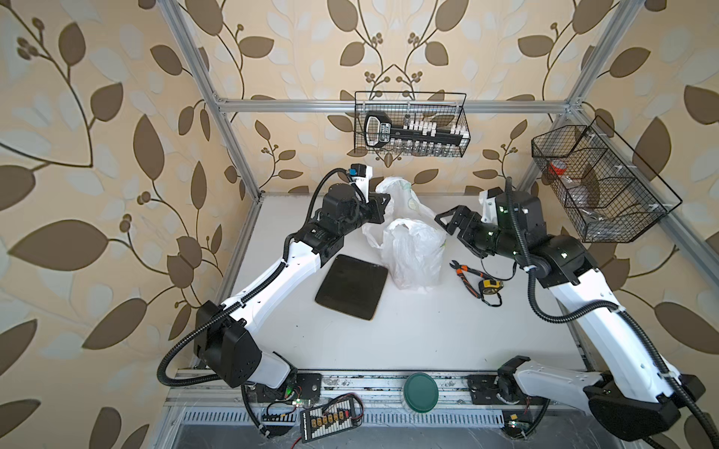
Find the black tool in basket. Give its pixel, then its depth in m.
(378, 131), 0.863 m
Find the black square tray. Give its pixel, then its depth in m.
(355, 286), 0.932 m
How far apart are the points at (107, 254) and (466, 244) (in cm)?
75.7
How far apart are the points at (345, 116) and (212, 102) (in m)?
0.441
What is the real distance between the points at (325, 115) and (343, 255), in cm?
50.9
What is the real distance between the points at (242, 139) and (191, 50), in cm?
31.7
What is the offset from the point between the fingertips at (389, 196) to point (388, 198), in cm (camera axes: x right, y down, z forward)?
-0.5, 0.6, -1.1
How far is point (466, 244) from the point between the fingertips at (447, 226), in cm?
8.4
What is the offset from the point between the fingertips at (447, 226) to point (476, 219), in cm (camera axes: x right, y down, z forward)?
3.3, -1.6, -9.9
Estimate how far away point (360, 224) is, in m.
0.641
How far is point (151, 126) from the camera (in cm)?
69.6
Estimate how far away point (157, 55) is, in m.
0.705
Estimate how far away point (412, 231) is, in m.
0.676
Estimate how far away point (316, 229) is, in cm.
57.0
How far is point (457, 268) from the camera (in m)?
0.983
